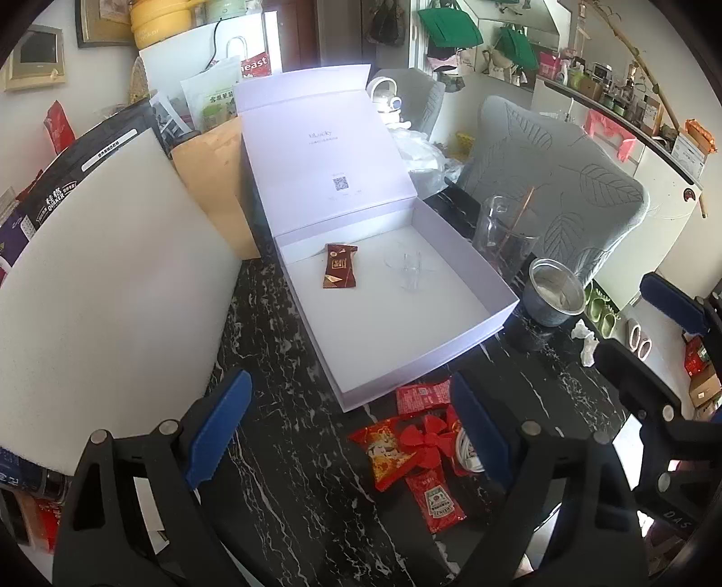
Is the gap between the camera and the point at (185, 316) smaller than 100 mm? No.
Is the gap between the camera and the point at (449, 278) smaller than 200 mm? No.
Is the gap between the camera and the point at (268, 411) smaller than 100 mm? No.
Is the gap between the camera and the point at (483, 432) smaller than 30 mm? No.
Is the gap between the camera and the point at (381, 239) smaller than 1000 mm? Yes.
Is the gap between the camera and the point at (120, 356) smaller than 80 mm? No.
